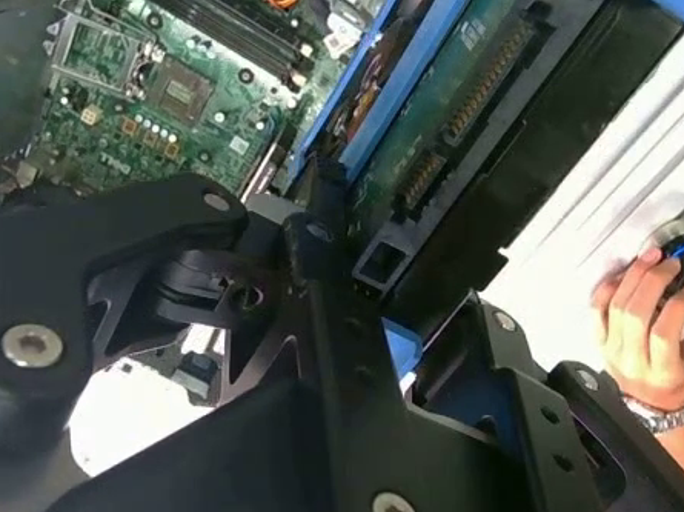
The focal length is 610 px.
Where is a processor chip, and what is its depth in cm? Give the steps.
Pixel: (182, 93)
Opposite edges: (156, 80), (204, 104)
Apparent size = sqrt((204 - 156)^2 + (104 - 80)^2) = 54 px
True size ≈ 4.0 cm
Distance from the camera = focal length * true size / apparent size = 610 * 4.0 / 54 = 45.2 cm
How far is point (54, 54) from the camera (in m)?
0.432
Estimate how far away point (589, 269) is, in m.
0.522
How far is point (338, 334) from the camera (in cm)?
9.1
